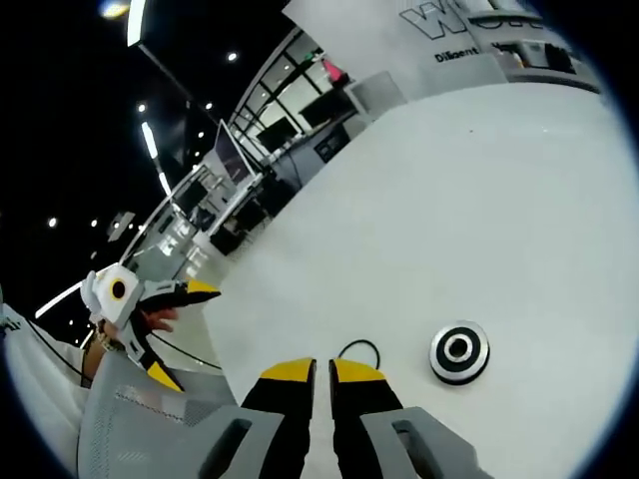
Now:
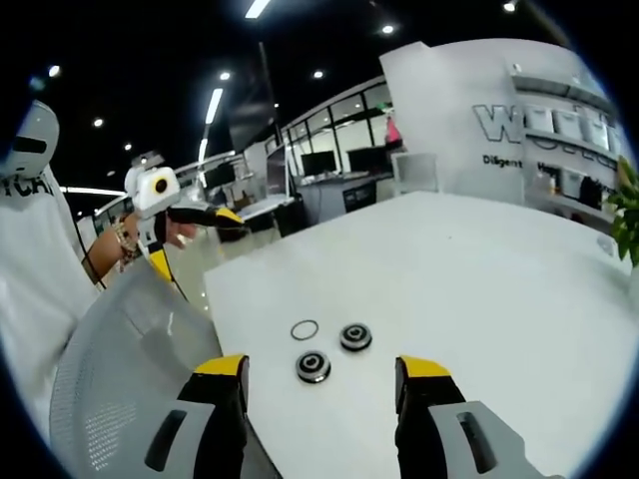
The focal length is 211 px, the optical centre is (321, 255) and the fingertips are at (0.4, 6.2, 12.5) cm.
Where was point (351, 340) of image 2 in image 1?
[455, 367]
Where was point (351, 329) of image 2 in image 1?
[449, 342]
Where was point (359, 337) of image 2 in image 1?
[469, 358]
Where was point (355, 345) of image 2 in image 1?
[467, 376]
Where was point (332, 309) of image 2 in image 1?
[383, 304]
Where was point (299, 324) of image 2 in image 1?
[346, 351]
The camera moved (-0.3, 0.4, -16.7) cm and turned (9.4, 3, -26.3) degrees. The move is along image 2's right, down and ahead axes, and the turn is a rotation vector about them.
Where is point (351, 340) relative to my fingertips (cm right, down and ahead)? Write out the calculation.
Same point in image 1: (455, 367)
Lens distortion: too large to triangulate
Estimated depth ≈ 25.7 cm
Right of the camera ≈ 3.9 cm
Down from the camera ≈ 11.1 cm
From the fingertips = (right, down, depth) - fingertips = (3.9, 11.1, 25.7) - (0.4, 6.2, 12.5) = (3.5, 4.9, 13.2) cm
Between the fingers? no
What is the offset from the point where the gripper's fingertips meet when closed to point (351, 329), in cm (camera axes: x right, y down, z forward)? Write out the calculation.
Same point in image 1: (449, 342)
Lens distortion: too large to triangulate
Estimated depth ≈ 27.1 cm
Right of the camera ≈ 4.0 cm
Down from the camera ≈ 10.1 cm
From the fingertips = (right, down, depth) - fingertips = (4.0, 10.1, 27.1) - (0.4, 6.2, 12.5) = (3.6, 3.9, 14.6) cm
Between the fingers? no
